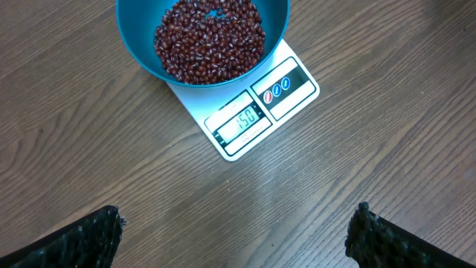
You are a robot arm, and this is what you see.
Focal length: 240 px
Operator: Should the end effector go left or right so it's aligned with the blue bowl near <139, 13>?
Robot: Left
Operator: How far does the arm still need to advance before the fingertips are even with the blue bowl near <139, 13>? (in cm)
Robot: About 21.7 cm
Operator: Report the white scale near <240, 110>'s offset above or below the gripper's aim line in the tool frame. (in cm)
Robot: 3.3 cm down
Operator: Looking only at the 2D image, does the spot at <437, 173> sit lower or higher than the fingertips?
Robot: Higher
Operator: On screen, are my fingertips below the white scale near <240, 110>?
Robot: Yes
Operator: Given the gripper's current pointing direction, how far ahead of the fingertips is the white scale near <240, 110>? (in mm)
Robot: About 213 mm
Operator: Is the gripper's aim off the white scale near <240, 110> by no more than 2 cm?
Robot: No
